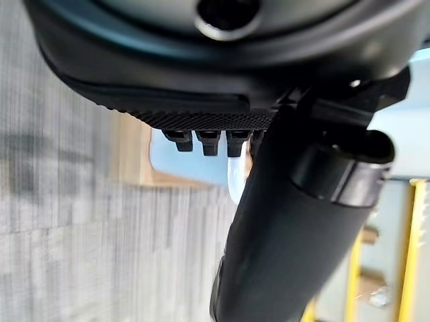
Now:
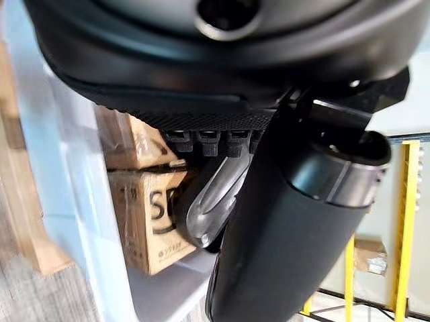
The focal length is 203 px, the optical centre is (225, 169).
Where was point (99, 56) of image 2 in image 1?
on the gripper
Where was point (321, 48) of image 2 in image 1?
on the gripper
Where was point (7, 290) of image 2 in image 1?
[93, 207]
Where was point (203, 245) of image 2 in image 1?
hidden
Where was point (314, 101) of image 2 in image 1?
on the gripper
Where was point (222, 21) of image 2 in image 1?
on the gripper
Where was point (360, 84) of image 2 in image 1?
on the gripper
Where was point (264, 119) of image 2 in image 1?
on the gripper
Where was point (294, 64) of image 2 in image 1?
on the gripper
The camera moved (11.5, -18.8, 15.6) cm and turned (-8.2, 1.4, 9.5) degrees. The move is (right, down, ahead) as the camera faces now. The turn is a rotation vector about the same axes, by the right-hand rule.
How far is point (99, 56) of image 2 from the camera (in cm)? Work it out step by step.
Same point in image 1: it moves with the camera, so can't triangulate
Depth ≈ 4.9 cm
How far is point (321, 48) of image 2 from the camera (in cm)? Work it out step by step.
Same point in image 1: it moves with the camera, so can't triangulate
Depth ≈ 4.5 cm
